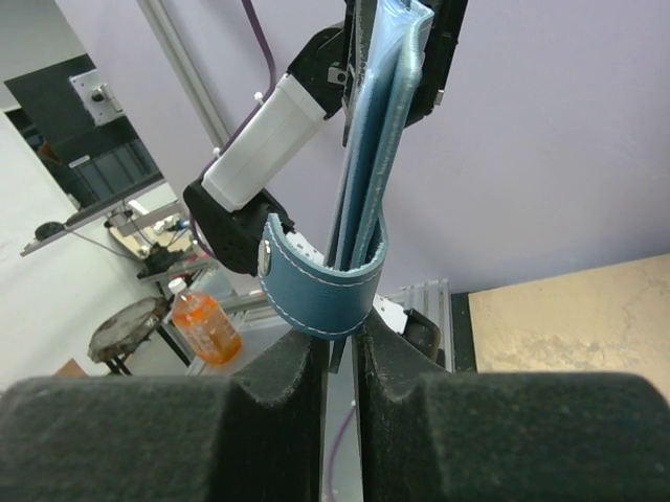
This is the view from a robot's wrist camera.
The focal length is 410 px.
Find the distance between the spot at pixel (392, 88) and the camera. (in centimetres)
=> ~7.8cm
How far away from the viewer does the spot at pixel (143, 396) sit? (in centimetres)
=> ~3.3cm
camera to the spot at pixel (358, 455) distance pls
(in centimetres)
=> ~58.0cm
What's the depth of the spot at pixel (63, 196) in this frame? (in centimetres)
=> ~273.6cm
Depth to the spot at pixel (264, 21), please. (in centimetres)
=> ~62.7cm
